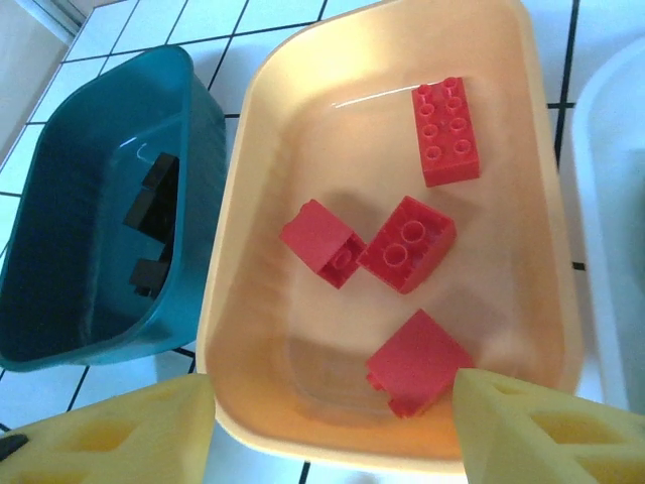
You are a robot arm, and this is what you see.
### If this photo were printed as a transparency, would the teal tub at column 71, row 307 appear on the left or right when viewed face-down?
right

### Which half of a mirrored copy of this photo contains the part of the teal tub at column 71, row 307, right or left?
right

